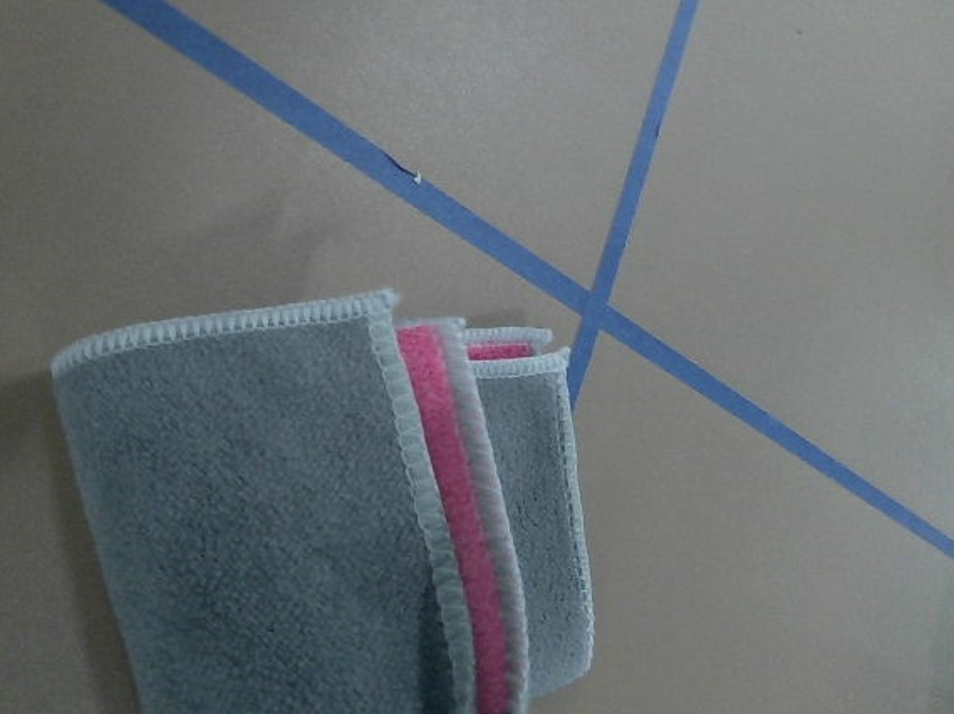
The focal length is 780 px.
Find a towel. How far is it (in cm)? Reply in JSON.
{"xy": [280, 458], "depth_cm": 19.6}
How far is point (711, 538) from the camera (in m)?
0.338
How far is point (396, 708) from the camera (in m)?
0.196
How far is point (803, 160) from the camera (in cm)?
38.6
